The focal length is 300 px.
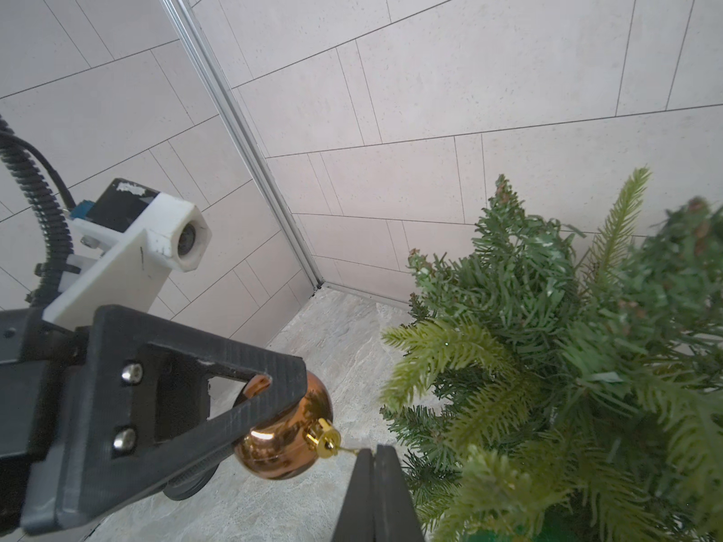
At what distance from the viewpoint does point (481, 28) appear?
33.4 cm

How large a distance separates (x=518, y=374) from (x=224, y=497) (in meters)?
0.557

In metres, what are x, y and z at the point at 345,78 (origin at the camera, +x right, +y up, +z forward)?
(-0.023, 0.266, 0.468)

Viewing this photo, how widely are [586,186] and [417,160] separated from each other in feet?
0.739

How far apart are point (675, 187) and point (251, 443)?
1.442 feet

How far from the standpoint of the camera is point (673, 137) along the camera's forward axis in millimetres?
287

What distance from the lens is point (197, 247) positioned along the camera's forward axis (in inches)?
7.32

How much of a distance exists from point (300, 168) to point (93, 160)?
0.341 metres

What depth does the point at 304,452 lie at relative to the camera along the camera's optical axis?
0.439ft

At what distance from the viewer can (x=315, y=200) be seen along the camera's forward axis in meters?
0.685

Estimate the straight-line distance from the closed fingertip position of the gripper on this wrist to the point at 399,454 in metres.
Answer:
0.422

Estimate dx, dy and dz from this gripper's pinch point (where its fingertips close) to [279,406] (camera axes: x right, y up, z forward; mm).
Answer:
(-40, 1, 37)

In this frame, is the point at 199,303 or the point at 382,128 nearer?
the point at 382,128

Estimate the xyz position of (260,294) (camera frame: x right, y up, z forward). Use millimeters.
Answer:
(-258, -58, 784)

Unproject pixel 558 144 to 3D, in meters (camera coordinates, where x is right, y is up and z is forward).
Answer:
(0.229, 0.135, 0.350)

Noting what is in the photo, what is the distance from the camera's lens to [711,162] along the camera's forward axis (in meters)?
0.280

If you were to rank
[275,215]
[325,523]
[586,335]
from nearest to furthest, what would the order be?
[586,335], [325,523], [275,215]

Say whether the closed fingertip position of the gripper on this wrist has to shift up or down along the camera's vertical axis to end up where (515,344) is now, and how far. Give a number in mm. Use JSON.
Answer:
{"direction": "up", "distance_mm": 20}

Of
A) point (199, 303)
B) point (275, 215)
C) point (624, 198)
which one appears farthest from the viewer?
point (275, 215)

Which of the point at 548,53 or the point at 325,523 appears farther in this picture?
the point at 325,523

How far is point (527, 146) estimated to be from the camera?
37.0 cm

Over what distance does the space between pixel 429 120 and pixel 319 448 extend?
1.351 ft

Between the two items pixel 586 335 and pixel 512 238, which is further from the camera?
pixel 512 238

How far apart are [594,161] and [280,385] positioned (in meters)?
0.395

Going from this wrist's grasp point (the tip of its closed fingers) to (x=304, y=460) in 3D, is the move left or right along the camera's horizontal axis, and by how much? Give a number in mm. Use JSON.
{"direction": "left", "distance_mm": 30}

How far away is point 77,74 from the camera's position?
51.0 centimetres

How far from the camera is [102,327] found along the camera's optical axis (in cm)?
11.3
